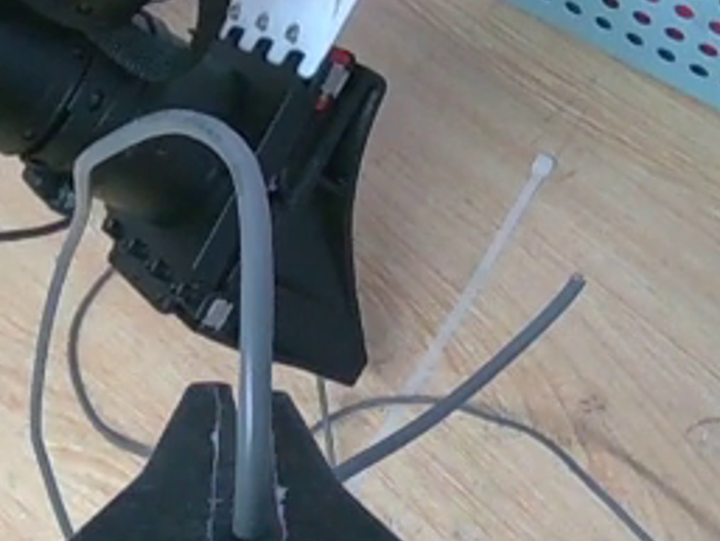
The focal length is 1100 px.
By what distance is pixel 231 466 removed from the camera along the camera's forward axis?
110 millimetres

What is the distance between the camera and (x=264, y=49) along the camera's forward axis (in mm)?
329

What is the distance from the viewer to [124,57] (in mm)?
300

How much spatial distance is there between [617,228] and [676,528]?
125 mm

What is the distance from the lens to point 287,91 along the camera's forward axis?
0.33 meters

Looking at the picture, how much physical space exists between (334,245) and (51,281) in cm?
14.6

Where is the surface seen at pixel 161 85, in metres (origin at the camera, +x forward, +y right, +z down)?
(0.313, -0.057, -0.053)

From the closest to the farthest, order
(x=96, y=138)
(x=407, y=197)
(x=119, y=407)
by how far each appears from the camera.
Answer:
1. (x=96, y=138)
2. (x=119, y=407)
3. (x=407, y=197)

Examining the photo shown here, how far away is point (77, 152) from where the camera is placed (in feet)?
1.02

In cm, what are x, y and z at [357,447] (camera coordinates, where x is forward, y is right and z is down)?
(42.7, -0.2, 6.8)

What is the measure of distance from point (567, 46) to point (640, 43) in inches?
1.44

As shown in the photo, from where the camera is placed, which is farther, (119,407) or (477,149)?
(477,149)

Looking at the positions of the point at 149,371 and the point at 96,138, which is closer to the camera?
the point at 96,138

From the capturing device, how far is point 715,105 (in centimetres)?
48.5

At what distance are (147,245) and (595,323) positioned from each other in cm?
19.3

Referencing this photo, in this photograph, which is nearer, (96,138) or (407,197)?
(96,138)

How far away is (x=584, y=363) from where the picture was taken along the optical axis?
0.44 metres

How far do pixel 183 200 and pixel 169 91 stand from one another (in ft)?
0.11

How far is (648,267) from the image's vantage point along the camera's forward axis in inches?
18.10

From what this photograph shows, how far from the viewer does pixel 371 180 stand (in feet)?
1.56

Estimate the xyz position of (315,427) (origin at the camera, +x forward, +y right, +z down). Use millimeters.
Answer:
(432, -18, 61)

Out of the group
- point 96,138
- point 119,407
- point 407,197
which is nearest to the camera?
point 96,138
